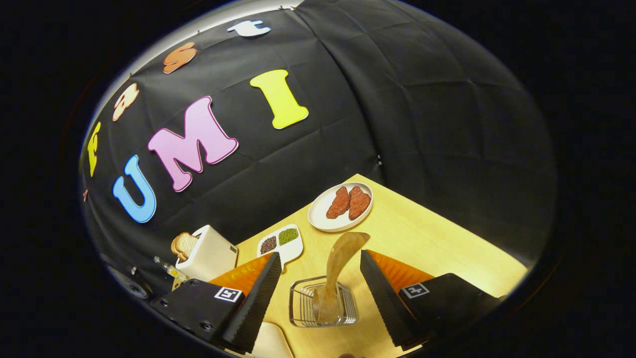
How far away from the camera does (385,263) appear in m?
0.105

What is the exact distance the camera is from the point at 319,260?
322 mm

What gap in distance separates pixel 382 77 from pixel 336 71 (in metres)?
0.237

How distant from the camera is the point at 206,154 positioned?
0.513 m

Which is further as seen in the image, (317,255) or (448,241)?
(317,255)

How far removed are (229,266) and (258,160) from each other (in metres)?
0.459

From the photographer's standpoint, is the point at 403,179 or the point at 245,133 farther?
the point at 403,179

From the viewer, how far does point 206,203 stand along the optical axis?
0.545 m

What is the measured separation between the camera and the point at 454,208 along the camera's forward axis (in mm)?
626

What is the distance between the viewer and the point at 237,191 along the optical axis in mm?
591

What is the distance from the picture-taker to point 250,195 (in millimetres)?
615

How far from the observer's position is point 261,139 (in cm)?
59.2

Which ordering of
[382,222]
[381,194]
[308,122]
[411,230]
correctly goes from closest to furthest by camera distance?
[411,230]
[382,222]
[381,194]
[308,122]

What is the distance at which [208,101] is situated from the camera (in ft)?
1.527

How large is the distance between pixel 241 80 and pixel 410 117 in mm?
758

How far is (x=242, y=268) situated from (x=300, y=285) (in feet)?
0.822

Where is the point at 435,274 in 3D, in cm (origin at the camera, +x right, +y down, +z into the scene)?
(19.4, 17.6, 16.2)

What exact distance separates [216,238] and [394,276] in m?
0.535

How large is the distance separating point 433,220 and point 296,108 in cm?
65.3

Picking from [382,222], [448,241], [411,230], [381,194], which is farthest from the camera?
[381,194]

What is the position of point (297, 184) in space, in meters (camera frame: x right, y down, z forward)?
(-0.088, 0.025, 0.684)

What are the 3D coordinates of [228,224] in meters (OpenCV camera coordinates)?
(-0.391, 0.221, 0.595)

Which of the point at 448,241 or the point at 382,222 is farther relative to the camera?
the point at 382,222
